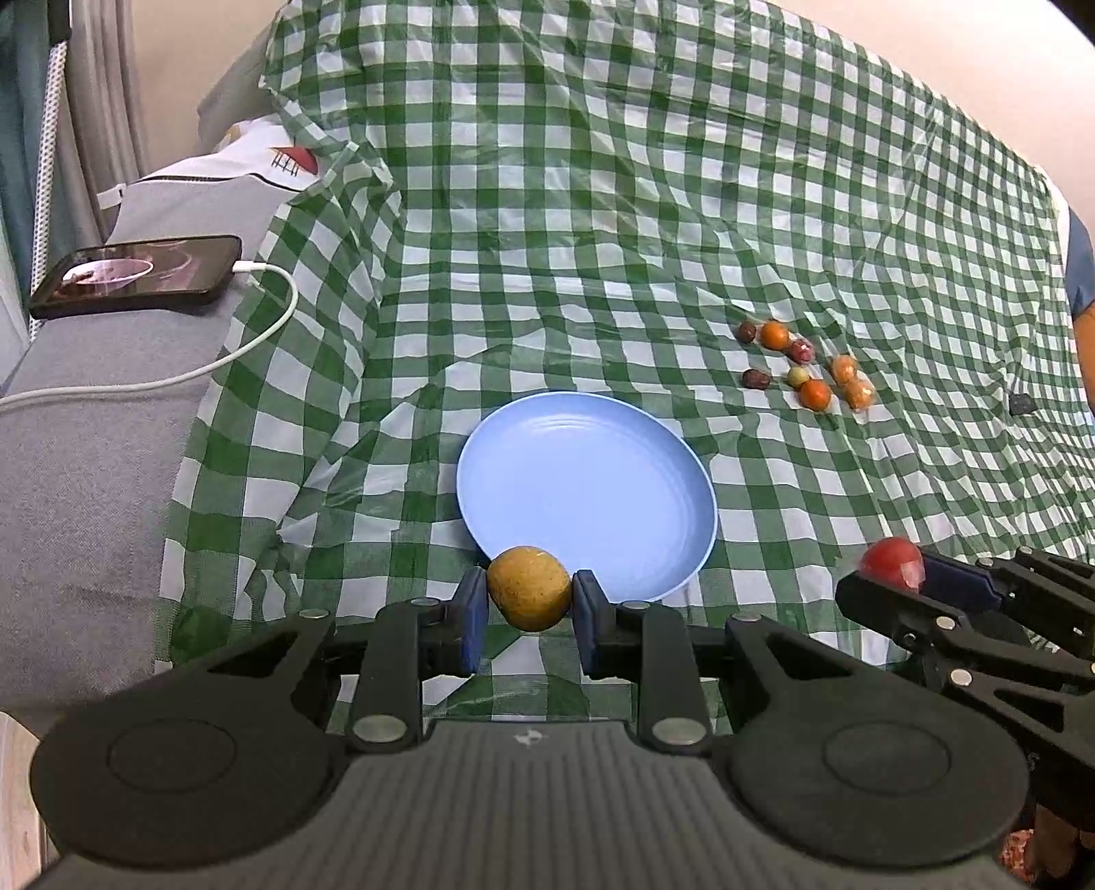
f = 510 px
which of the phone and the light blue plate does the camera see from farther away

light blue plate

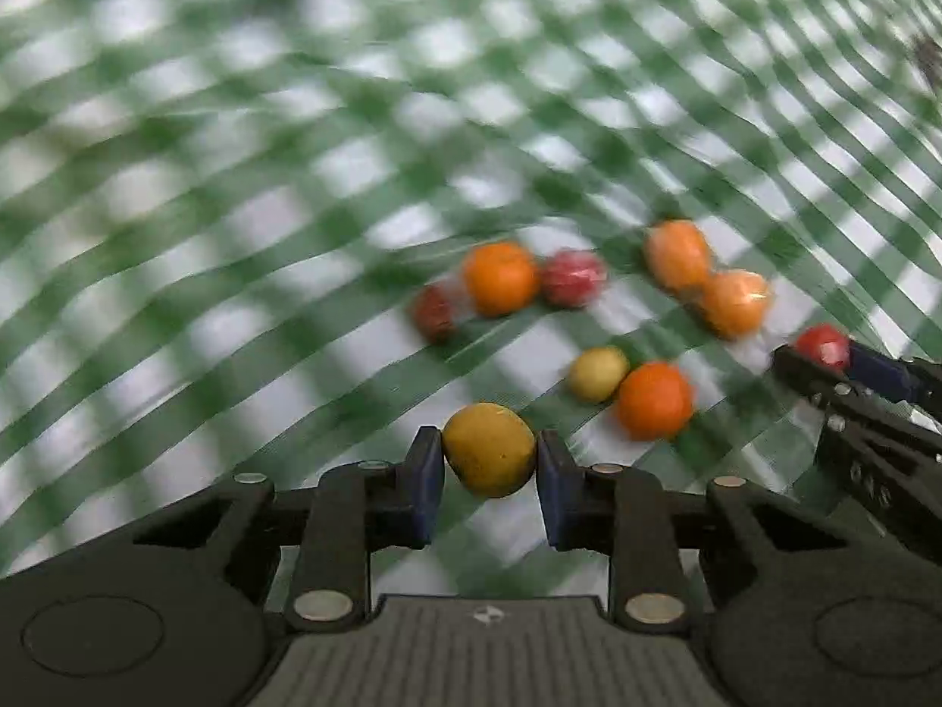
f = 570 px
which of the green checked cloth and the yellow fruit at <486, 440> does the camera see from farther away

green checked cloth

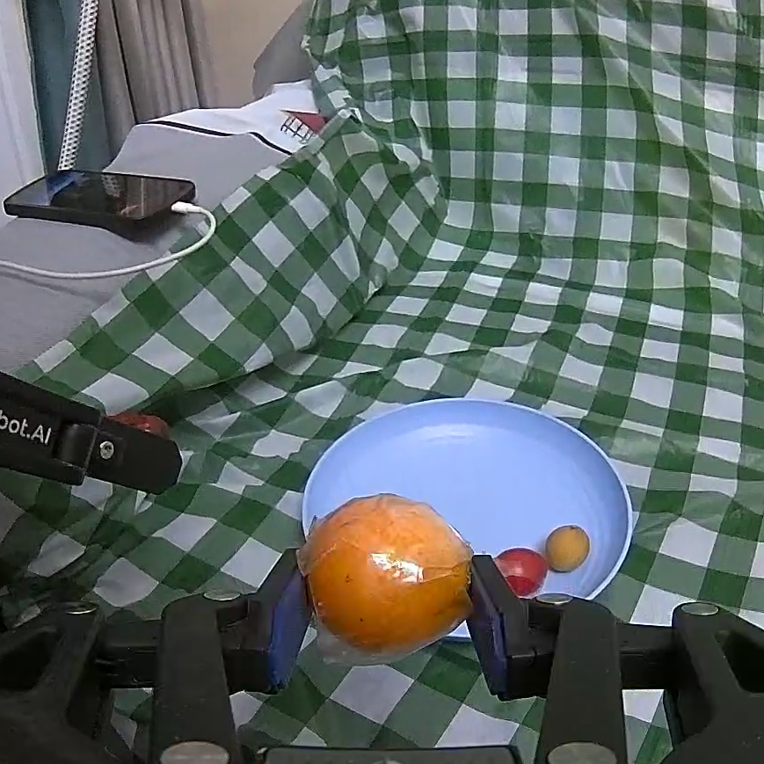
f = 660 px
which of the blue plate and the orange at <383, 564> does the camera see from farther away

blue plate

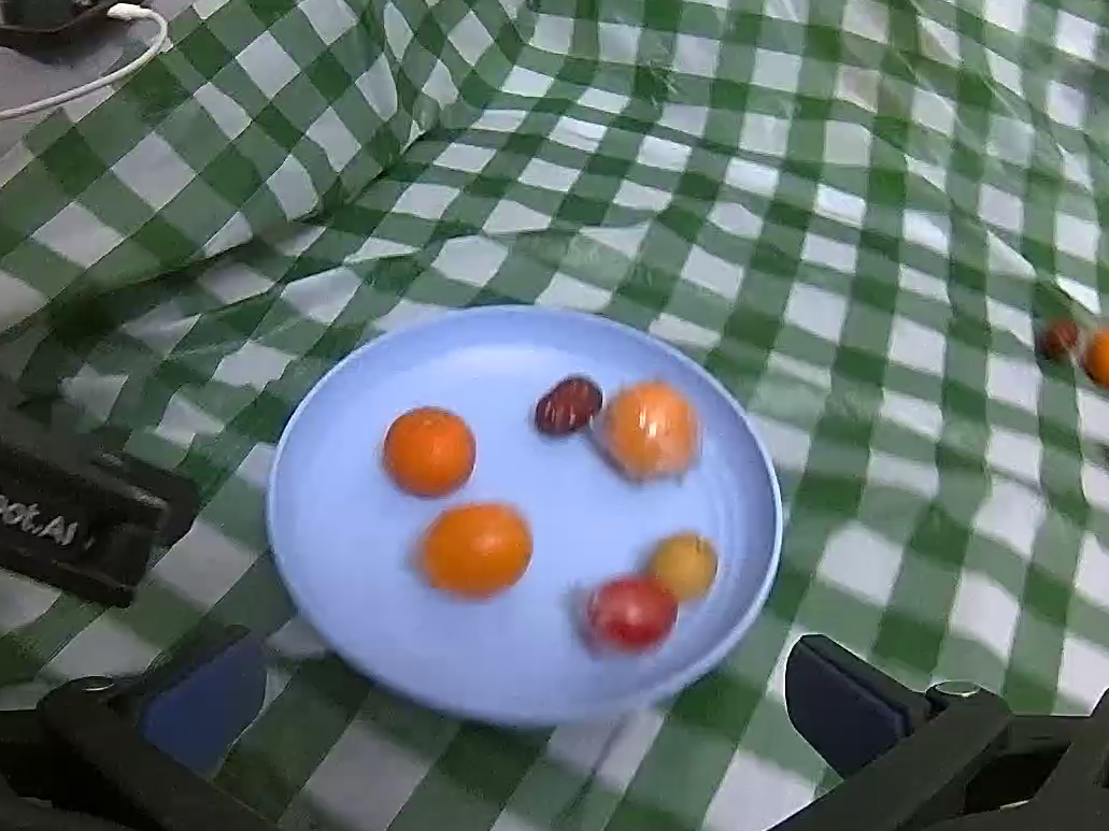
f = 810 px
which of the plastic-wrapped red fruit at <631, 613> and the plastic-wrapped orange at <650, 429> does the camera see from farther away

plastic-wrapped orange

